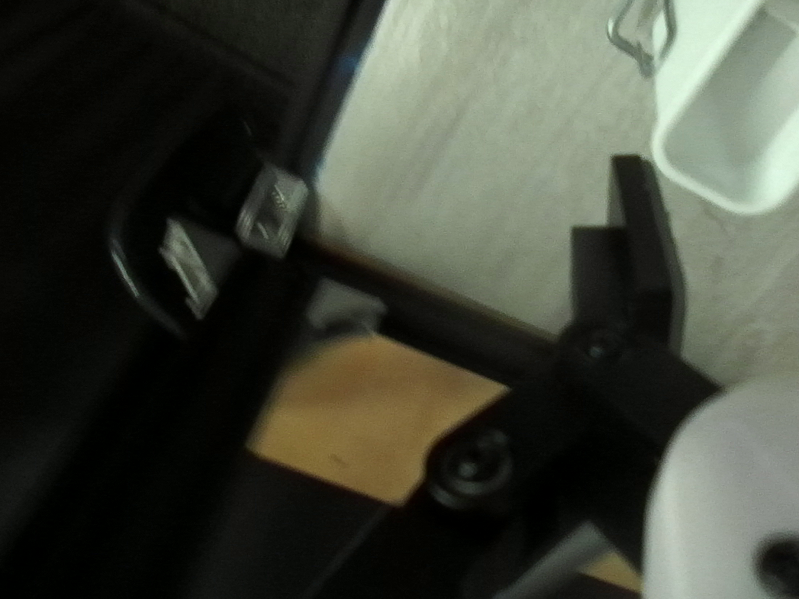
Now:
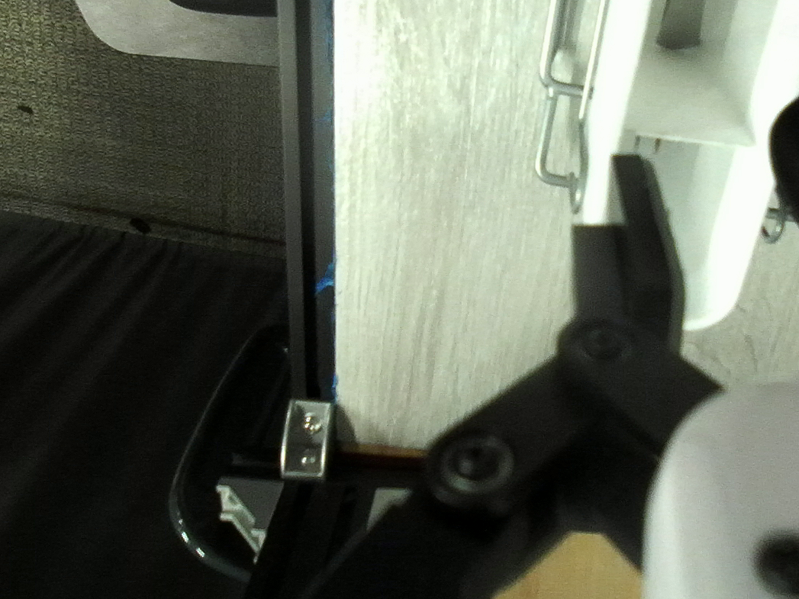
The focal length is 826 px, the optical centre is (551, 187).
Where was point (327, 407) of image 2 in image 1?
[302, 188]
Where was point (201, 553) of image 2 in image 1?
[133, 287]
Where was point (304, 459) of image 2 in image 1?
[264, 231]
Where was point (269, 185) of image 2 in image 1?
out of view
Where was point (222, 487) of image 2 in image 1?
[173, 224]
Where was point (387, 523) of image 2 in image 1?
on the gripper
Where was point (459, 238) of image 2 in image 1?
[497, 67]
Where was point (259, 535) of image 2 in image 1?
[200, 279]
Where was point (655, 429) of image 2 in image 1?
on the gripper
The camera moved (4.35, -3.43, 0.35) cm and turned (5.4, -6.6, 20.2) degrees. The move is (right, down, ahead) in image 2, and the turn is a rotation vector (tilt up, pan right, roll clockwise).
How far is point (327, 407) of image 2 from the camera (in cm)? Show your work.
In image 1: (302, 188)
Lens distortion: small
Without the rotation = (302, 188) rotated by (-5.4, 6.6, -20.2) degrees = (428, 332)
Disparity in x = 428 − 327 = 101 px
Pixels from centre = 428 − 551 = -123 px
Depth = (focal length × move right − pixels from centre × move ahead) / disparity = (826 × 4.35 − (-123) × 0.35) / 101 = (3593.1 − (-43.05)) / 101 = 3636.15 / 101 = 36.0 cm
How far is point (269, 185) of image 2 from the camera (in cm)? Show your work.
In image 1: out of view, so can't triangulate
Depth by eye ≈ 131.3 cm
